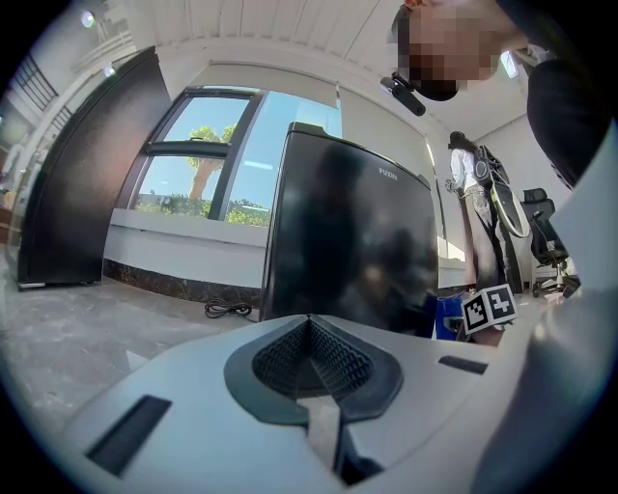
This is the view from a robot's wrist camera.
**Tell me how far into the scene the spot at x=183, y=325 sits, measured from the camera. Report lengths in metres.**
0.332

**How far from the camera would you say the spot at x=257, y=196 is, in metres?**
1.024

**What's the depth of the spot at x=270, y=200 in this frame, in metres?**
1.052

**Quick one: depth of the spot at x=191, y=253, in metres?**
0.581

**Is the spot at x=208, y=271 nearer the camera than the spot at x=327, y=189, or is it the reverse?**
spot at x=327, y=189

